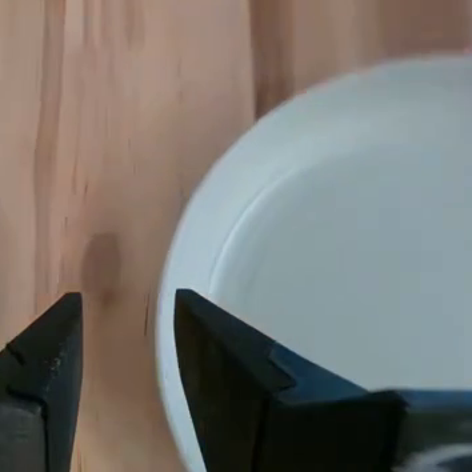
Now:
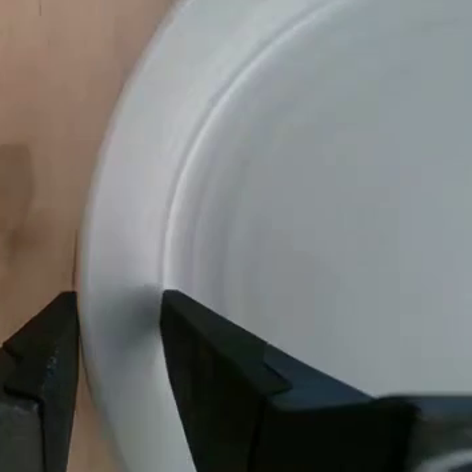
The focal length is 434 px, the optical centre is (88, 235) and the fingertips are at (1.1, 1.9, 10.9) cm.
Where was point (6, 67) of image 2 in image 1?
[105, 181]
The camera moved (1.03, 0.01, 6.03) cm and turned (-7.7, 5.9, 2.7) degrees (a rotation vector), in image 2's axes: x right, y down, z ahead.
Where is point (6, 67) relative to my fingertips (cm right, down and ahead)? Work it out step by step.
In image 1: (105, 181)
Lens distortion: small
Without the rotation = (105, 181) rotated by (7.7, -5.9, -2.7) degrees = (56, 121)
Shift in y = 121 - 67 = 54 px
Pixels from centre = 121 - 235 = -114 px
Depth = (focal length * move down - pixels from centre * move ahead) / shift = (434 * 0.01 - (-114) * 6.03) / 54 = (4.34 - (-687.42)) / 54 = 691.76 / 54 = 12.8 cm
Right of the camera = (x - centre x) * depth / focal length = (6 - 88) * 12.8 / 434 = -2.4 cm
Down from the camera = (y - centre y) * depth / focal length = (67 - 235) * 12.8 / 434 = -5.0 cm
Offset = (right, down, depth) - fingertips = (-2.4, -5.0, 12.8) - (1.1, 1.9, 10.9) = (-3.5, -6.9, 1.9) cm
Between the fingers? no
